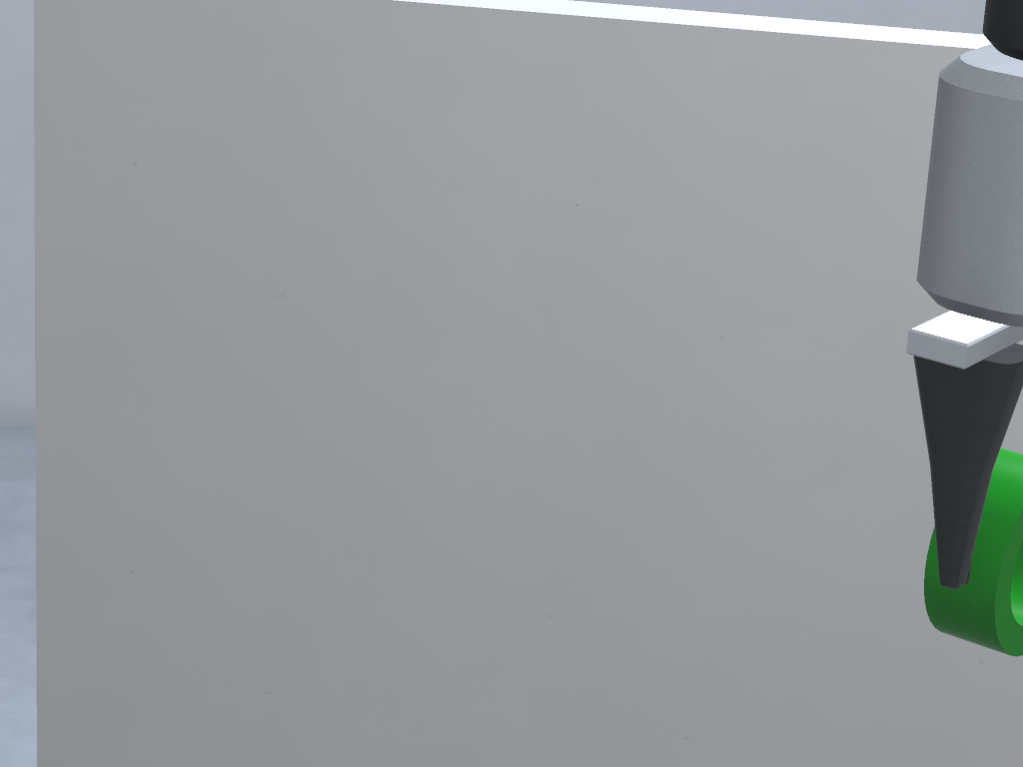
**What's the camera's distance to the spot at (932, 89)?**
76.9 cm

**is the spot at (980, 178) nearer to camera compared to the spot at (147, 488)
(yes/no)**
yes

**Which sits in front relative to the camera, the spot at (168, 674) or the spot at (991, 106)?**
the spot at (991, 106)

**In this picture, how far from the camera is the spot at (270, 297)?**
81.6 cm

